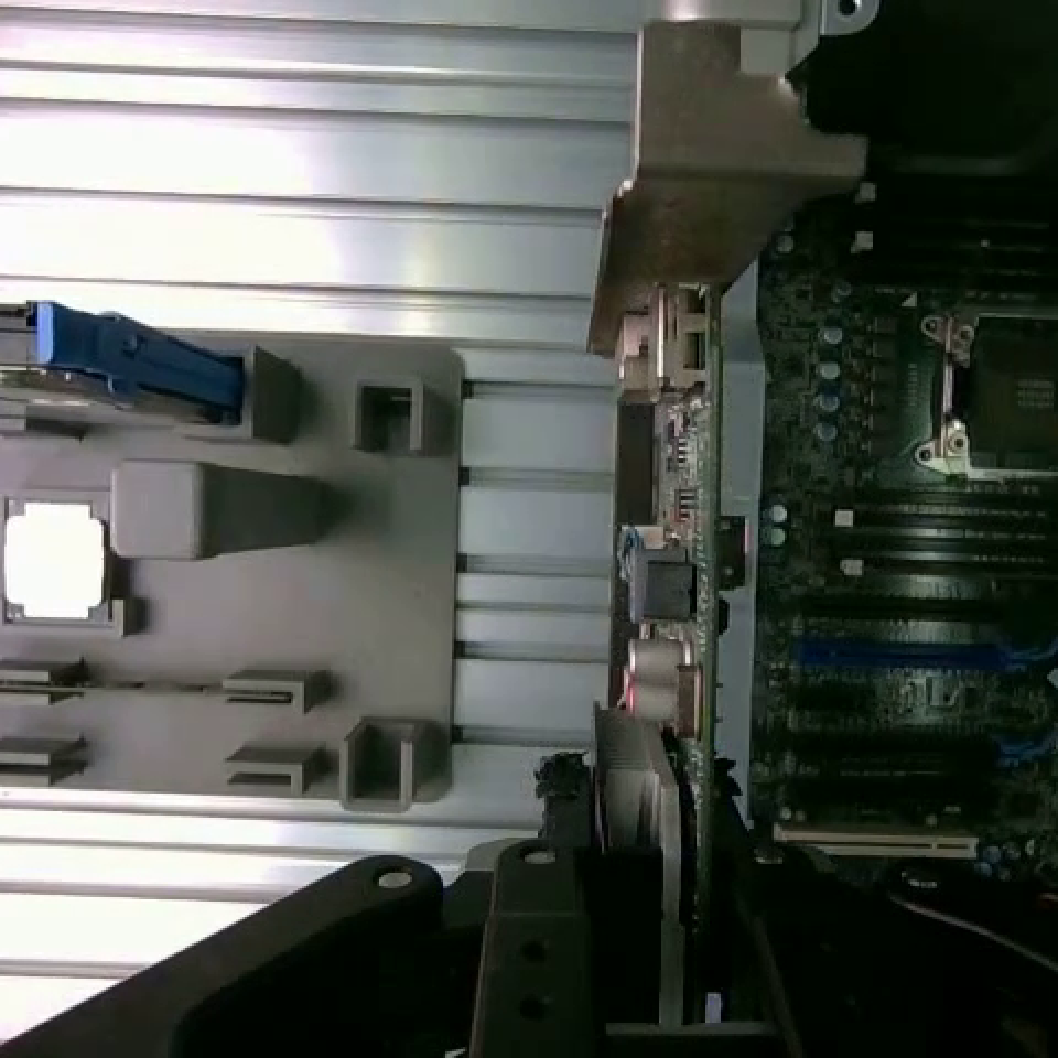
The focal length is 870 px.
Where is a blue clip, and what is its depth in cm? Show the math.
Pixel: (117, 351)
Edges: (122, 404), (149, 327)
Size in the image = √((149 − 122)² + (404 − 327)²) = 82 px
Physical size ≈ 2.6 cm
Depth = focal length × physical size ÷ size in the image = 870 × 2.6 ÷ 82 = 27.6 cm
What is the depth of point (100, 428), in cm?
38.9
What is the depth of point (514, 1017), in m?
0.073
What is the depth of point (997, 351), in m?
0.375
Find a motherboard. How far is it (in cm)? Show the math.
Pixel: (1028, 527)
Edges: (1021, 877), (1032, 185)
Size in the image = √((1032 − 1021)² + (877 − 185)²) = 692 px
Physical size ≈ 30.6 cm
Depth = focal length × physical size ÷ size in the image = 870 × 30.6 ÷ 692 = 38.5 cm
